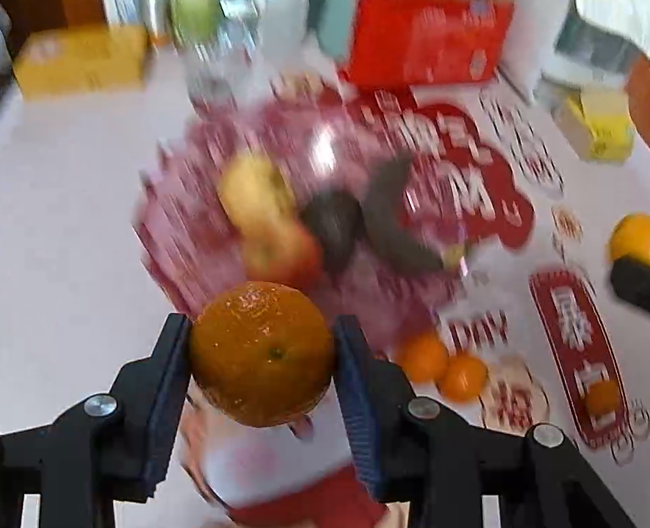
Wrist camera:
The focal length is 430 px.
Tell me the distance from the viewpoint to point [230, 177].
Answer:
Its depth is about 13.9in.
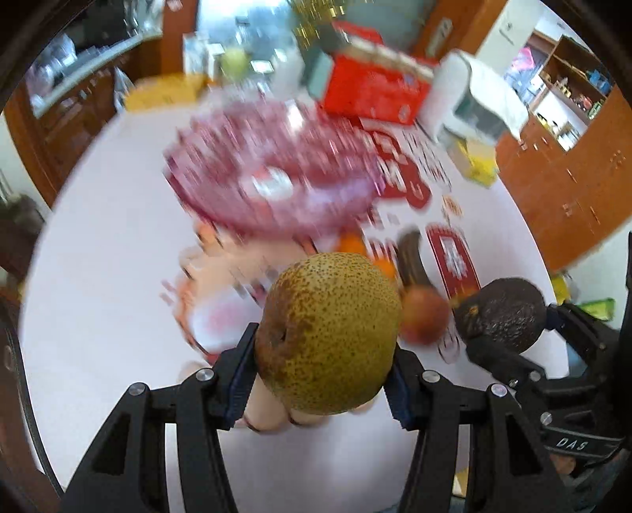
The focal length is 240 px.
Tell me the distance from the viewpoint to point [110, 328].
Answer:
Its depth is about 7.5in.
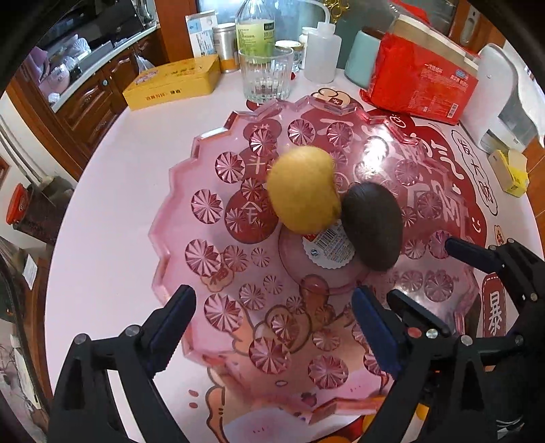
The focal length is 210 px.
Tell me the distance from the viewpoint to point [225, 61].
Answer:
Its depth is about 12.4in.
